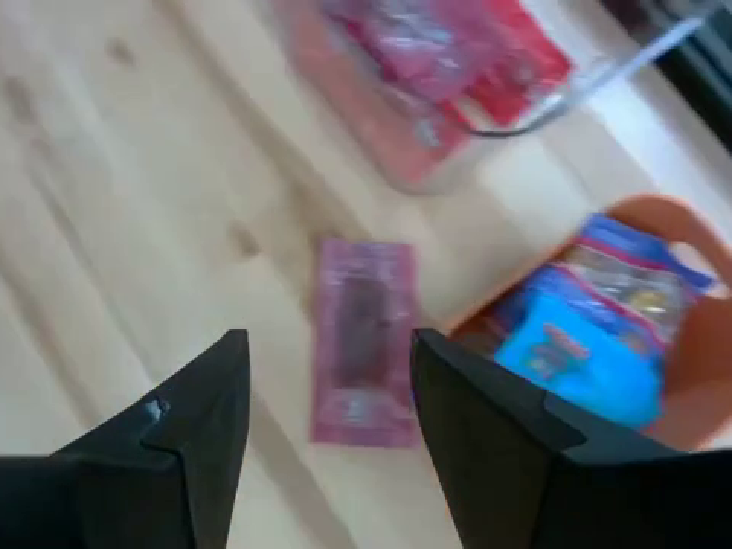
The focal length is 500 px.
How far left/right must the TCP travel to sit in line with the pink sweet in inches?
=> right by 1.0in
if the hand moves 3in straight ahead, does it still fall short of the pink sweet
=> yes
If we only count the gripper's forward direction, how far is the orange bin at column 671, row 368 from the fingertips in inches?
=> 5.1in
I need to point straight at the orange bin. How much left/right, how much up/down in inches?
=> right by 7.4in, down by 3.3in
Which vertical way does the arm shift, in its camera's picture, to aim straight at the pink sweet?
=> down
